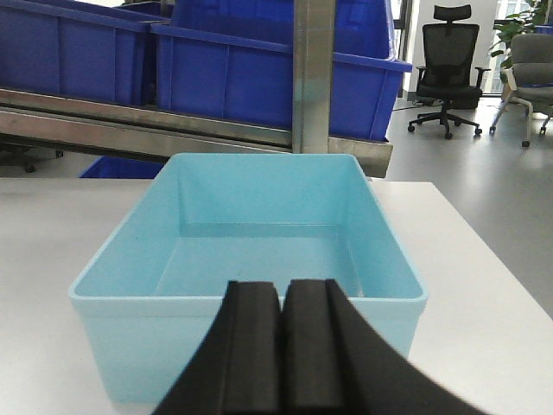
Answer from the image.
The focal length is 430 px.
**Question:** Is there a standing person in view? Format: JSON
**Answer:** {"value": false}

